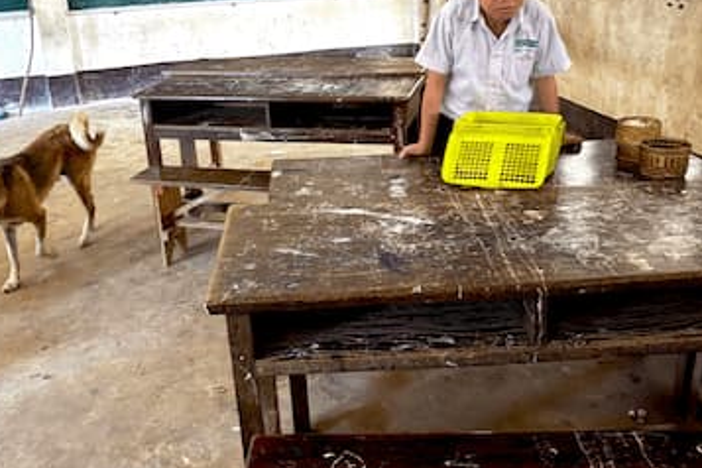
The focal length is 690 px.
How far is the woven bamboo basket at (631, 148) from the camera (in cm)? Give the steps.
Opposite edges: (635, 116), (635, 173)
Physical span: about 15.8 cm
Apparent span = 173 - 116 = 57 px
Distance = focal length * physical span / apparent span = 690 * 15.8 / 57 = 191.3 cm
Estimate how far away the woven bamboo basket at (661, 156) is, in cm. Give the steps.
Opposite edges: (639, 158), (690, 158)
Physical span: about 13.4 cm
Apparent span = 690 - 639 = 51 px
Distance = focal length * physical span / apparent span = 690 * 13.4 / 51 = 181.3 cm
